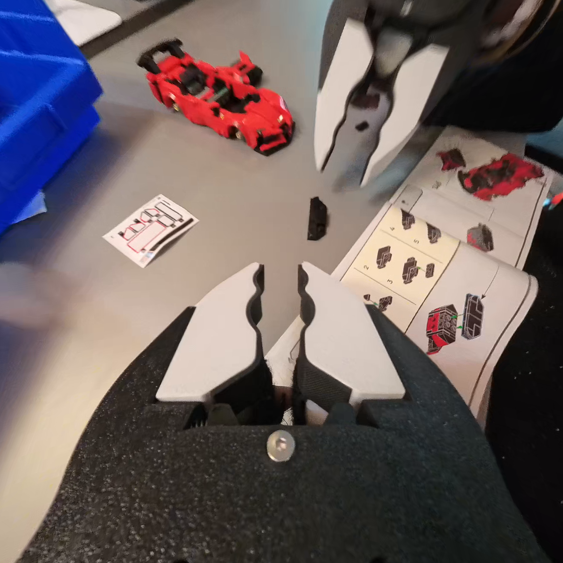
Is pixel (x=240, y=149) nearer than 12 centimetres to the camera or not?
No.
